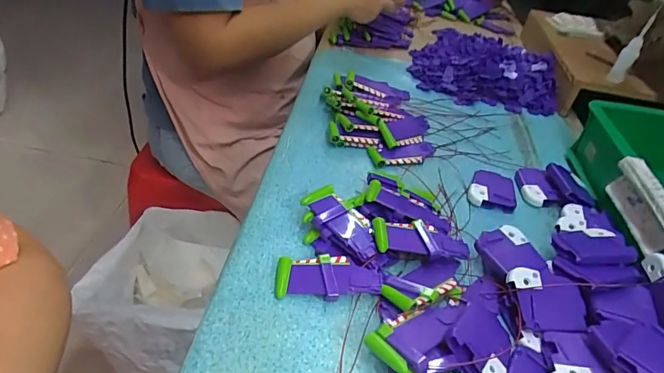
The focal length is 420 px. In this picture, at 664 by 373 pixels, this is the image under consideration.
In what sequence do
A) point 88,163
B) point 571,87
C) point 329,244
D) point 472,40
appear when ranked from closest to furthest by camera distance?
point 329,244 → point 571,87 → point 472,40 → point 88,163

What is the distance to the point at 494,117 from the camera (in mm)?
609

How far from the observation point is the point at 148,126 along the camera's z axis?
844 millimetres

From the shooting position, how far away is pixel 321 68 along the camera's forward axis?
2.203 feet

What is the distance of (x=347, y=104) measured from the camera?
1.860 ft

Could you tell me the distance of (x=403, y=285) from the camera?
35.6 cm

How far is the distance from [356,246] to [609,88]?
48.9 cm

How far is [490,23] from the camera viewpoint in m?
0.863

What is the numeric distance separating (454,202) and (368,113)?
0.158 metres

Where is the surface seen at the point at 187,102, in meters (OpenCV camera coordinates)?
(-0.250, -0.146, 0.726)

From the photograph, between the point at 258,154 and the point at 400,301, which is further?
the point at 258,154

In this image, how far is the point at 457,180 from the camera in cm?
49.2

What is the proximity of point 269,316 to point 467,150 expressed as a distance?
1.115ft

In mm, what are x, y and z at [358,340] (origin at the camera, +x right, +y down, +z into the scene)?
(21, 124, 334)

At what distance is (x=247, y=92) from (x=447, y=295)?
1.654 feet

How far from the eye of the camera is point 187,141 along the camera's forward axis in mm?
755

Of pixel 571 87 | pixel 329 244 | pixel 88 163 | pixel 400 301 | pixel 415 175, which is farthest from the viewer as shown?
pixel 88 163

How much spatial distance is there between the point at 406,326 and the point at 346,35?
64.1cm

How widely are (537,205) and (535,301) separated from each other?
0.166 m

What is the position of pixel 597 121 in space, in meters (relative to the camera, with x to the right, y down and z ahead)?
(0.327, -0.081, 0.512)

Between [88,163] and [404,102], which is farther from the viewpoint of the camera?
[88,163]

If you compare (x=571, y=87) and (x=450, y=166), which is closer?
(x=450, y=166)

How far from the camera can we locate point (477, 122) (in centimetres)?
60.0
